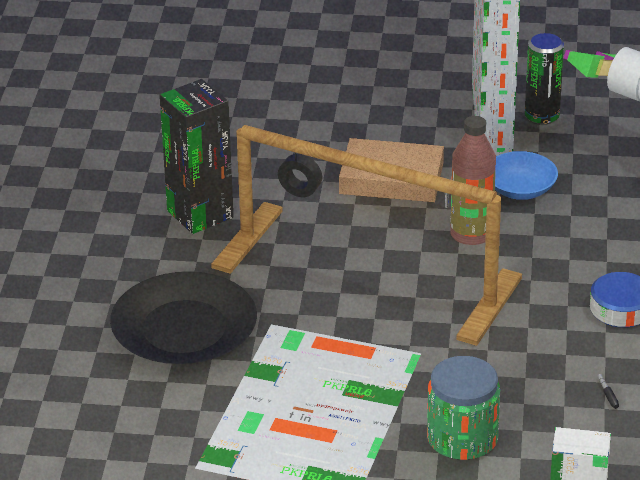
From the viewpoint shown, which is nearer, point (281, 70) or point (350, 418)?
point (350, 418)

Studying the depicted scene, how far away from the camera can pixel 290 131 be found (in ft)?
11.394

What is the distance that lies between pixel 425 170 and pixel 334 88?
0.977 feet

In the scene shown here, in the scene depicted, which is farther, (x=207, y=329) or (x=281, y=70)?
(x=281, y=70)

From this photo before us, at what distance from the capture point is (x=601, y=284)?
3111 mm

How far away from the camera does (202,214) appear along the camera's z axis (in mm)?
3261

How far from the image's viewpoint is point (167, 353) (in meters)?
3.050

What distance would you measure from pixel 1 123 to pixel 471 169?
0.773m

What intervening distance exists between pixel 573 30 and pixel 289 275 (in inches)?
30.42

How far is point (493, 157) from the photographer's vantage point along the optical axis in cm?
317.6

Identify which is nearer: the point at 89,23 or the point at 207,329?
the point at 207,329

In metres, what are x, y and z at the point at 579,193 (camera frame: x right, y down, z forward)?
(0.376, -0.067, 3.337)

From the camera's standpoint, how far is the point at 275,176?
338.1cm

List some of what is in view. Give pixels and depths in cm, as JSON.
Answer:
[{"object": "plug", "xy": [608, 393], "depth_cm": 297.0}, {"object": "bowl", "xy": [524, 175], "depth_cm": 336.7}]

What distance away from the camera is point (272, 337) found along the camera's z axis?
308.5 centimetres

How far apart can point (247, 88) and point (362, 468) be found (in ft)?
2.887

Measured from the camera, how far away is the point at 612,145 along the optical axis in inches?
135.15

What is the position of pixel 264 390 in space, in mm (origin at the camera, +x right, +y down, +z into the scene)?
(-72, 196, 2999)
